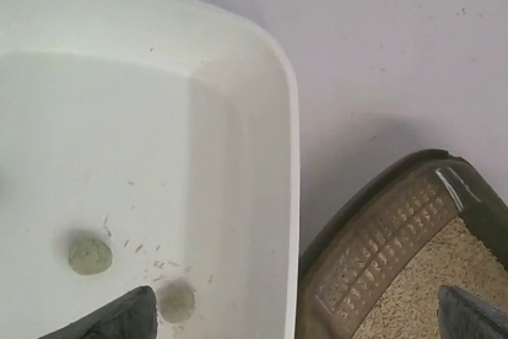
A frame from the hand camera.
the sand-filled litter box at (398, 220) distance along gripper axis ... 20 cm
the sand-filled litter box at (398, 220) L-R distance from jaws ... 9 cm to the right
